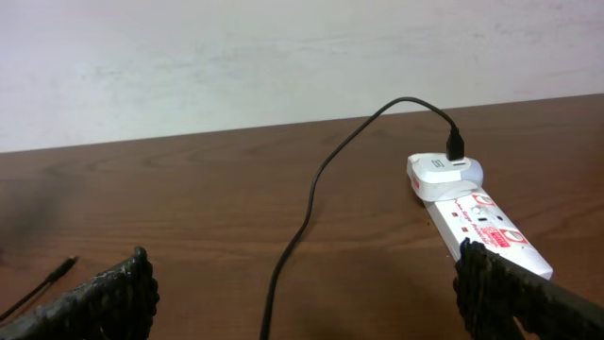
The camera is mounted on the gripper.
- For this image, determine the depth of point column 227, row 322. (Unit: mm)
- 263 millimeters from the camera.
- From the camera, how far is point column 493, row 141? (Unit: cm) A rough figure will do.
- Estimated at 46 centimeters.
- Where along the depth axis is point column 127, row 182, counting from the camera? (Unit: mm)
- Roughly 495 millimeters.
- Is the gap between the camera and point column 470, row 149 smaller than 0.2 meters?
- no
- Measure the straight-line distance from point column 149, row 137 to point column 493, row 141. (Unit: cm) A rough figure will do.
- Close to 63 centimeters.
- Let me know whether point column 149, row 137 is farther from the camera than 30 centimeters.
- yes
